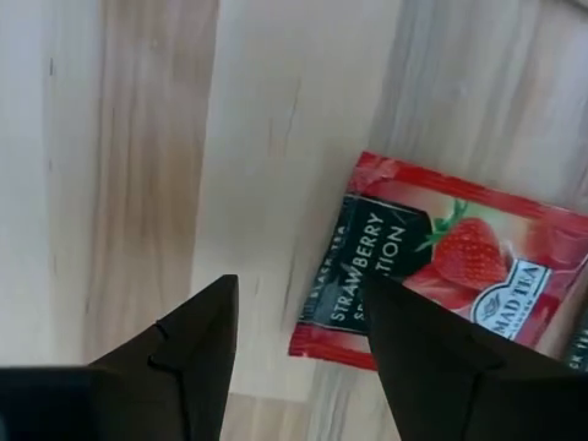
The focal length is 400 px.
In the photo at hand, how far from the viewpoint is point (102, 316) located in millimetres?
117

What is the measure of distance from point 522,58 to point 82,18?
109 mm

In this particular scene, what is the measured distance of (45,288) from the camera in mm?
114

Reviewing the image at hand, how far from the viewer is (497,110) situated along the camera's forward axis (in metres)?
0.10

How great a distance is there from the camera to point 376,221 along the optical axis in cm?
11.0

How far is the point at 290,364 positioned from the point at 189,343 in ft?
0.21

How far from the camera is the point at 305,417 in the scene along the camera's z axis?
13.0cm

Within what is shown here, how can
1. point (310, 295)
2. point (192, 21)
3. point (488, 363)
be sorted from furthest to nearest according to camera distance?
point (310, 295) → point (192, 21) → point (488, 363)

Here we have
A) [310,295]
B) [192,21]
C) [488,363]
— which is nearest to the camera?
[488,363]

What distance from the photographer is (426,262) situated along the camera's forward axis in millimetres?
114

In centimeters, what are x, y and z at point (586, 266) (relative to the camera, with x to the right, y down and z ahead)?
(8.3, 1.3, 11.8)

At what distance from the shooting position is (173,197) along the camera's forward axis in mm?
108

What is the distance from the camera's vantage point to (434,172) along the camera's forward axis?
0.353 feet

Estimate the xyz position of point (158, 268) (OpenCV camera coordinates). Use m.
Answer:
(-0.040, 0.014, 0.114)

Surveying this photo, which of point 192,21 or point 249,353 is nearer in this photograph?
point 192,21

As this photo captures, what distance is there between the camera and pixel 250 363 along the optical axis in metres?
0.12

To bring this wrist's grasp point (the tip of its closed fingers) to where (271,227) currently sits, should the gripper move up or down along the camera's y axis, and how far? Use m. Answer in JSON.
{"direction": "up", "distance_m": 0.019}

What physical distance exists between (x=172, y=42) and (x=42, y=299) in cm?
8.5

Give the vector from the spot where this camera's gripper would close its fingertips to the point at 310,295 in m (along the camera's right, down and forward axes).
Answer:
(0.002, 0.002, 0.007)

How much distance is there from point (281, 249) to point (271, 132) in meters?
0.03

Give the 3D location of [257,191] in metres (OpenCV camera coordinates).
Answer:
(-0.010, -0.008, 0.108)

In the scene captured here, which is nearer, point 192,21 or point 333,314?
point 192,21

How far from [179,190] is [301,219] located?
3.5 centimetres

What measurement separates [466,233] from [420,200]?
0.02 m

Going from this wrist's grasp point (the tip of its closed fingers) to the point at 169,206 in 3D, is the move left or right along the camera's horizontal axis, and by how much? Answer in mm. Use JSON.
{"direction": "left", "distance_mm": 37}

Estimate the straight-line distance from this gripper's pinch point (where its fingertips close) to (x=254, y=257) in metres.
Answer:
0.02

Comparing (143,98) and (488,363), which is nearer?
(488,363)
